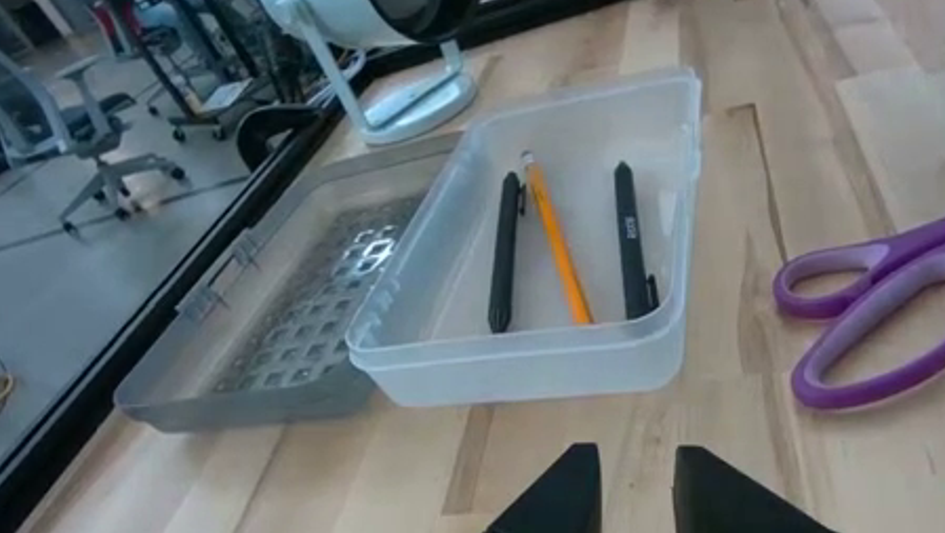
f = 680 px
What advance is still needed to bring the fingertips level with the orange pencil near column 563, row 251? 22.4 cm.
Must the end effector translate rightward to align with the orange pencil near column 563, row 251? Nope.
